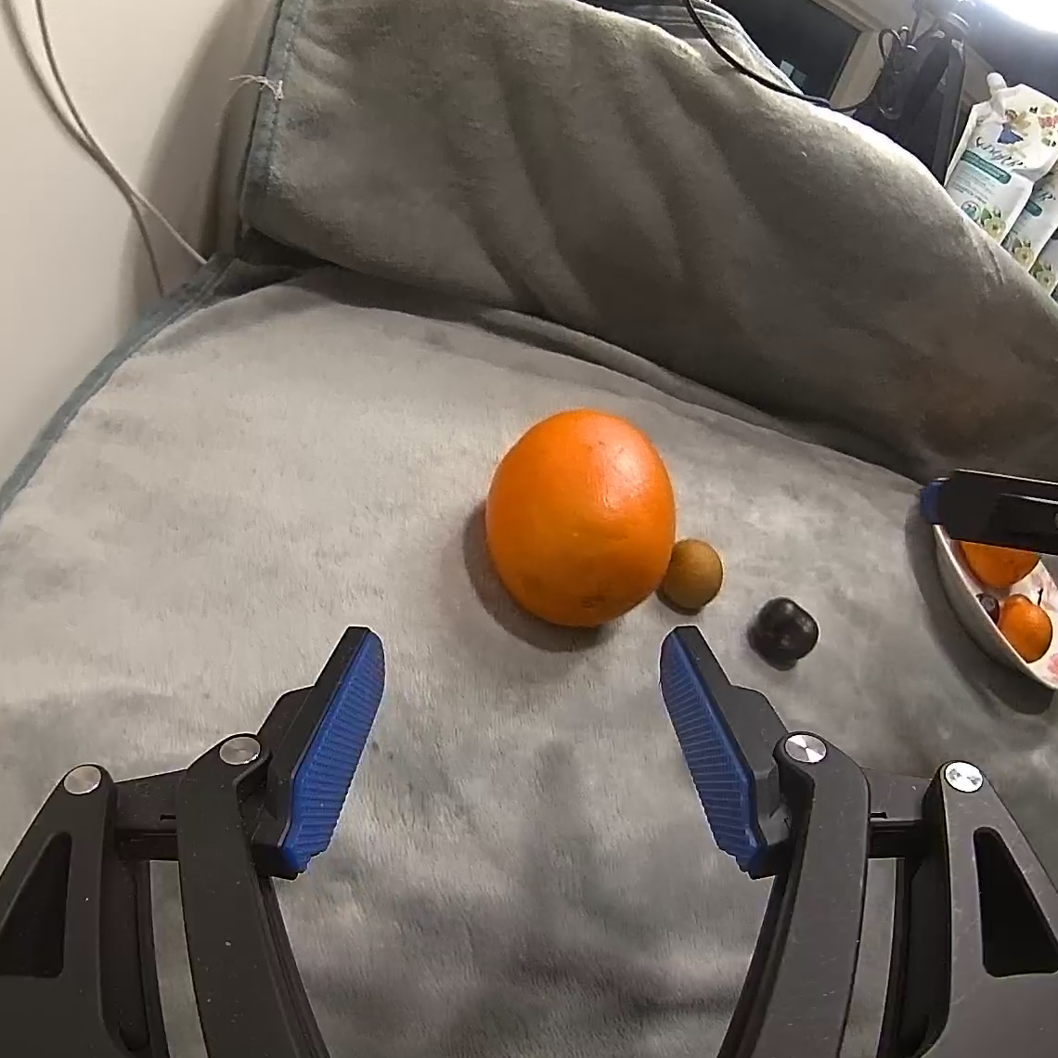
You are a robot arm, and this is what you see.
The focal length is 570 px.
(1) Spin the picture a full turn in its own plane. Which side of the orange fruit at pixel (989,566) is the brown fruit at pixel (696,574) on then, right or left?
Solution: left
(2) To crop this photo so the orange fruit at pixel (989,566) is cut out but the brown fruit at pixel (696,574) stays in, which side should be trimmed: right or left?
Solution: right
(3) If the camera may only move in a straight line, which of the large orange at pixel (582,490) or the orange fruit at pixel (989,566) is the shorter trip to bump?
Solution: the large orange
